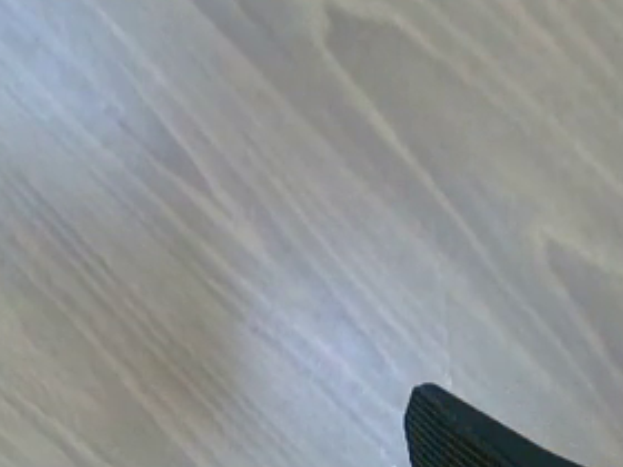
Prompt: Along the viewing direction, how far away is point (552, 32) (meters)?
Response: Roughly 0.315 m

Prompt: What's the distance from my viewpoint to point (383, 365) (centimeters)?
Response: Roughly 30.5 cm

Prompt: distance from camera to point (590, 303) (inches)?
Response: Roughly 12.5 in

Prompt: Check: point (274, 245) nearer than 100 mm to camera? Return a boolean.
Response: False

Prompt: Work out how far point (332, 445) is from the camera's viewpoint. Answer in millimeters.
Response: Roughly 302 mm

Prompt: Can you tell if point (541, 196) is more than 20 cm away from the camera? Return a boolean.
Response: True

